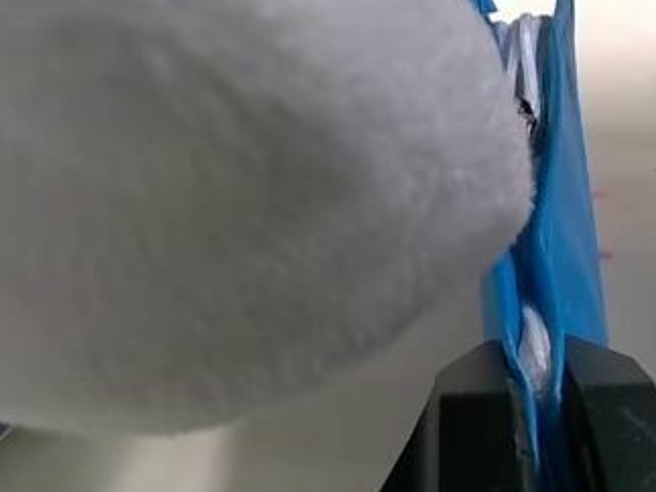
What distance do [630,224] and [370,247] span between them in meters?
0.20

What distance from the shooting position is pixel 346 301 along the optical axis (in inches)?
2.66

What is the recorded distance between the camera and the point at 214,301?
65mm

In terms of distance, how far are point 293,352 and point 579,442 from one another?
0.087 ft

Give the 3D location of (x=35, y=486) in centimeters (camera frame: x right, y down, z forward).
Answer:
(-6.5, 5.4, 18.7)

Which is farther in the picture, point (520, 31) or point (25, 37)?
point (520, 31)

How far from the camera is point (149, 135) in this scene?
6.6 centimetres

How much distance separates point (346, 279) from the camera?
66mm

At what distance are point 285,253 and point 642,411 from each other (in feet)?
0.12

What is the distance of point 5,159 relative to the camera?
0.218 feet

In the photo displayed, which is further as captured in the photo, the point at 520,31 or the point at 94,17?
the point at 520,31

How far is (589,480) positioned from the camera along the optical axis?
0.06 meters

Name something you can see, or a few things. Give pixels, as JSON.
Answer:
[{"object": "blue fabric", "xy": [559, 206]}]

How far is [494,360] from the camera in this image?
0.08 metres

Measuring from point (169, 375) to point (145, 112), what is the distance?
0.02 meters

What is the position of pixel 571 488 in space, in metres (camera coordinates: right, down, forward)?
(0.021, 0.021, 0.067)

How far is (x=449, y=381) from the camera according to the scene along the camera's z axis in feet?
0.25
